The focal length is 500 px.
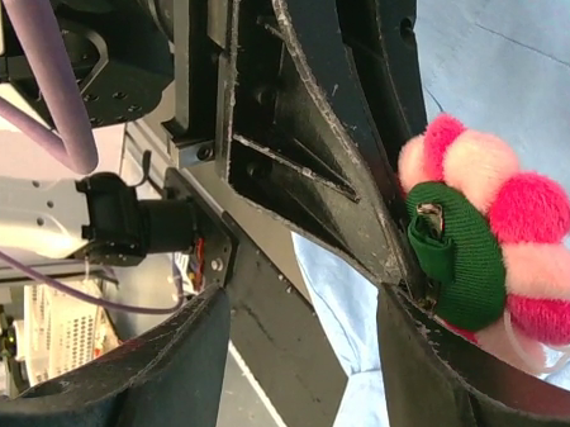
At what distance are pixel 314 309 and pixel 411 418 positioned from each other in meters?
0.32

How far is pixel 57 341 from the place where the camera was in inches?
35.67

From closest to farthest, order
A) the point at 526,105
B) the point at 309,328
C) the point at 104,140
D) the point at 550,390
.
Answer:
the point at 550,390
the point at 526,105
the point at 309,328
the point at 104,140

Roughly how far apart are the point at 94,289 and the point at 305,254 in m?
0.66

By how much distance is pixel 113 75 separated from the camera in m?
0.24

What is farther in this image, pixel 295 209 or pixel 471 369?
pixel 295 209

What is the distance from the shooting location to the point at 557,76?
0.23 meters

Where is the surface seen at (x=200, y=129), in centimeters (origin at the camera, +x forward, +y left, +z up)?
(17.9, 3.0, 3.0)

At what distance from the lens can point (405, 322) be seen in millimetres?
108

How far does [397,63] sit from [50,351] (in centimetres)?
92.1

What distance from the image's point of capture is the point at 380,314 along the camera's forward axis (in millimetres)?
140

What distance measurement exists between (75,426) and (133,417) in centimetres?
1.7

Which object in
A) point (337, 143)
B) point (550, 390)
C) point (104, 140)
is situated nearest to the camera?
point (550, 390)

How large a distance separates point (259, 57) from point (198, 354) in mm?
93

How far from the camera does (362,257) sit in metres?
0.15

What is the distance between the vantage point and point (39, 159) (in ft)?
2.56

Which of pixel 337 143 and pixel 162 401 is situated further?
pixel 337 143

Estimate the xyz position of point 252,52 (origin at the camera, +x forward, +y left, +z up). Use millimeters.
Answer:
(153, 10, 49)

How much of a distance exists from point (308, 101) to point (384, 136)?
0.03m

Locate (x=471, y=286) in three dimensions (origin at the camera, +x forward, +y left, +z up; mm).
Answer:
(122, -47, -19)

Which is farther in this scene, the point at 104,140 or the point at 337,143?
the point at 104,140

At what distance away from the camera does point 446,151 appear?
0.12m

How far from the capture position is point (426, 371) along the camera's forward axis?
8.7cm
